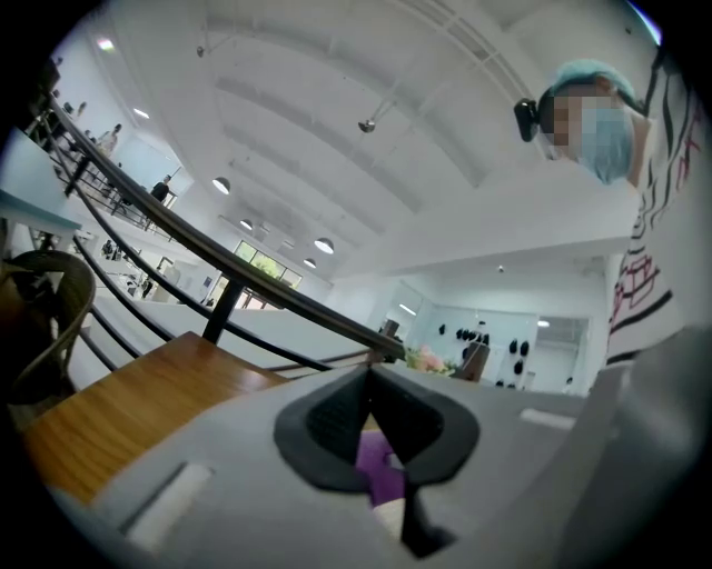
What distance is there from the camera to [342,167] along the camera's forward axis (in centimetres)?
353.1

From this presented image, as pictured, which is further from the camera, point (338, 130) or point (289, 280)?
point (289, 280)

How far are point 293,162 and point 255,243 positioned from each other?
135.66 inches

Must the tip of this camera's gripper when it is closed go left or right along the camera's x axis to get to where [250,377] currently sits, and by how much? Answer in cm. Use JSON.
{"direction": "left", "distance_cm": 41.1}

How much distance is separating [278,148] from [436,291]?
618.7 cm

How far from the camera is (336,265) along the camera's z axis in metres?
6.397

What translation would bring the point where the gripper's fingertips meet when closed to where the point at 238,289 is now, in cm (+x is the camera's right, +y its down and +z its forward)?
(-49.7, -3.6, 46.1)

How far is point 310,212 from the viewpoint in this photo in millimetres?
5281

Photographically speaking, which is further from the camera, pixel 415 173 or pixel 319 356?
pixel 415 173

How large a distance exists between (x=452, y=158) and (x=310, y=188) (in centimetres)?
375.9

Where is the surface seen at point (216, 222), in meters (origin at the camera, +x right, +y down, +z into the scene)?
(-5.484, -2.328, 4.880)

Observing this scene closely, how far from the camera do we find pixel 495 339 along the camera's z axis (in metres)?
3.222

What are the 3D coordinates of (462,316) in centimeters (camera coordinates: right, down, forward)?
(273.9, 86.8, 423.1)

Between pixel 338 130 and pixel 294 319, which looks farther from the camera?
pixel 338 130

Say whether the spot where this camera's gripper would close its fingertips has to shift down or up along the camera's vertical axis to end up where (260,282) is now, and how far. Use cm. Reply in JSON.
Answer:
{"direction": "up", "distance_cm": 6.2}

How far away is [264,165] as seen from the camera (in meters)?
3.984

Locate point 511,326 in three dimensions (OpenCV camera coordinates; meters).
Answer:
(3.388, 0.949, 3.062)

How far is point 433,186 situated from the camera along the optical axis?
3.123 meters

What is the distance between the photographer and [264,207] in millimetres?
5556

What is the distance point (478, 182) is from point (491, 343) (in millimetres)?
3493

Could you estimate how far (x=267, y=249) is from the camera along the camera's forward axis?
592.7 centimetres

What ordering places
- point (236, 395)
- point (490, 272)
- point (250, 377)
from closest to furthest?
point (236, 395)
point (250, 377)
point (490, 272)

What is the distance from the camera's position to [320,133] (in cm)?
287.3

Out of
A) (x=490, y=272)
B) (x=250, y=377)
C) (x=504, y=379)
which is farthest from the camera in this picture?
(x=490, y=272)

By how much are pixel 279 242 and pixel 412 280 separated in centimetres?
512.1

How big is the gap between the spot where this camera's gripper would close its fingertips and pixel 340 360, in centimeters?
245.1

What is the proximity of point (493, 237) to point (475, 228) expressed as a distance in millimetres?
391
